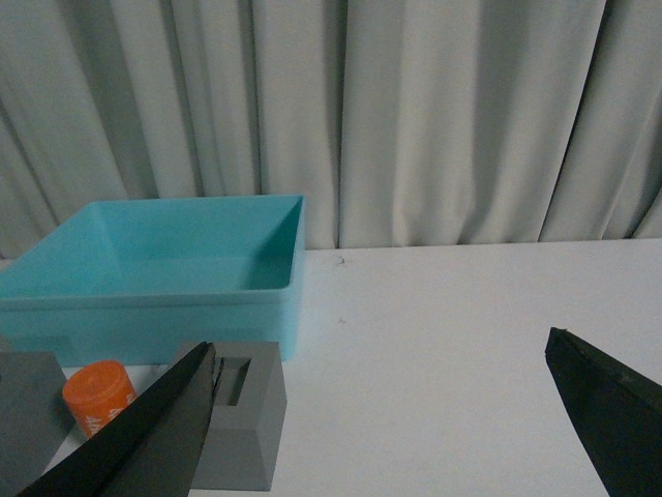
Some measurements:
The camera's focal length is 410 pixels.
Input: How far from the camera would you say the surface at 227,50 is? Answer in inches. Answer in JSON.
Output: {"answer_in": 19.4}
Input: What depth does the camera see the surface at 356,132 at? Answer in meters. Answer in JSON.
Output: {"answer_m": 0.546}
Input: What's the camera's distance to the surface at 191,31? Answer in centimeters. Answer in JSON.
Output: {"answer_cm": 48.1}
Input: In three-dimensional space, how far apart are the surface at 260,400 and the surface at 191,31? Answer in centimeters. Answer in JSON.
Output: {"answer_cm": 42.4}
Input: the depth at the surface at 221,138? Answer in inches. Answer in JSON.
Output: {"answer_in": 21.7}
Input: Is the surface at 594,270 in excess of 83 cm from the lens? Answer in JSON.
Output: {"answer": false}
